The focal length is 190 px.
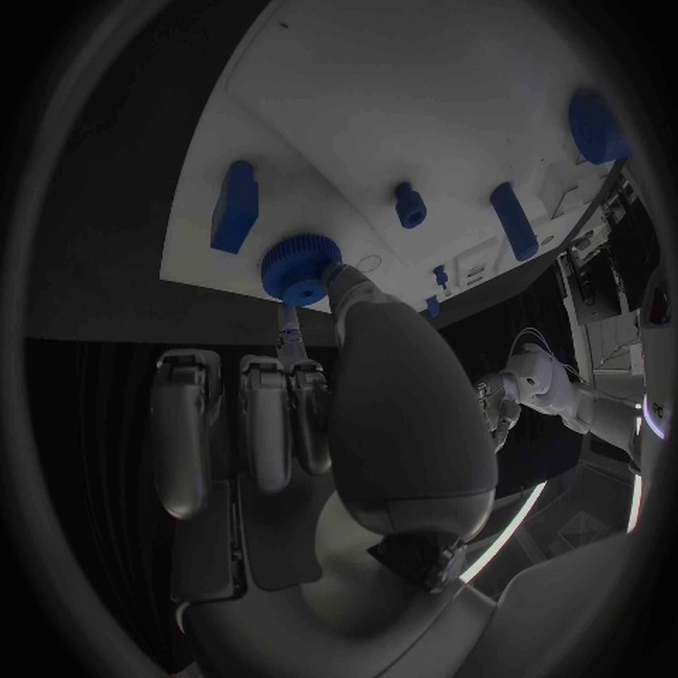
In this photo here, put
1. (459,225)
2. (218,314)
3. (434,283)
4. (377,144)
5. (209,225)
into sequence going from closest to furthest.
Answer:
(377,144) < (209,225) < (459,225) < (218,314) < (434,283)

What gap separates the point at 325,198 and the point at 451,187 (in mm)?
67

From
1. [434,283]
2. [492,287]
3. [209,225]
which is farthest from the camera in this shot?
[492,287]

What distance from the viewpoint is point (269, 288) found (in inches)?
5.15

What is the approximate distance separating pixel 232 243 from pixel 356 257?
0.10 m

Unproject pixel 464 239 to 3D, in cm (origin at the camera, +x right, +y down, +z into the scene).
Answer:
(12.5, -7.7, 14.8)

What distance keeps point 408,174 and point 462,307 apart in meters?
0.49

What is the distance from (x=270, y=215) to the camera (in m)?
0.09

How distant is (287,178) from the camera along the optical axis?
7.4 cm

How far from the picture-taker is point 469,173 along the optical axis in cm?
6.7

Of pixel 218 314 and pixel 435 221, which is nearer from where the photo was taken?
pixel 435 221

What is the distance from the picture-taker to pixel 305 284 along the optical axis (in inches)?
4.85

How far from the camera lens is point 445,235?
4.57 inches

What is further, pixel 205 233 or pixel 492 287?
pixel 492 287

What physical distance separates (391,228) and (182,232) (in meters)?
0.12

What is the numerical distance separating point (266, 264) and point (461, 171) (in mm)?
120

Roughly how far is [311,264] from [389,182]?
0.06 metres

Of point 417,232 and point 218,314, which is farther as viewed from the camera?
point 218,314

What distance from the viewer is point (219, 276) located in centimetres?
12.1

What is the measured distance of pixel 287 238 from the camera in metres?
0.11

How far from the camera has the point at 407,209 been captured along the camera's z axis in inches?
2.79

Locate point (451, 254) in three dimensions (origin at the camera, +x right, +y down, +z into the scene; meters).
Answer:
(0.125, -0.072, 0.173)

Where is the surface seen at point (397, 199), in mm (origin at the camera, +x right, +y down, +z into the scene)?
(31, -55, 81)
